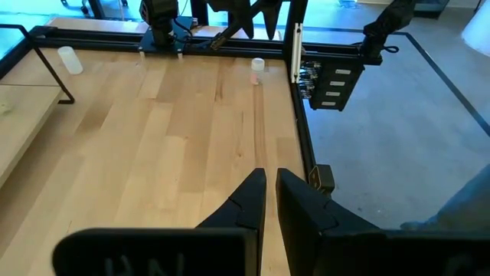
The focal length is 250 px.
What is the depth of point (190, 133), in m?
0.535
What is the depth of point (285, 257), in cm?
38.8
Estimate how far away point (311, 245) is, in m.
0.063
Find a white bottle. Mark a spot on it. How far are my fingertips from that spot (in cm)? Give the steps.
Where the fingertips would meet: pixel (270, 183), depth ≈ 11.0 cm
White bottle: pixel (257, 61), depth ≈ 61.5 cm
Forward = object depth − fingertip depth = 61.5 − 11.0 = 50.5 cm
Right of the fingertips ≈ 1.5 cm
Down from the fingertips ≈ -21.4 cm
Distance = √(forward² + right² + down²) = √(50.5² + 1.5² + (-21.4)²) = 54.9 cm
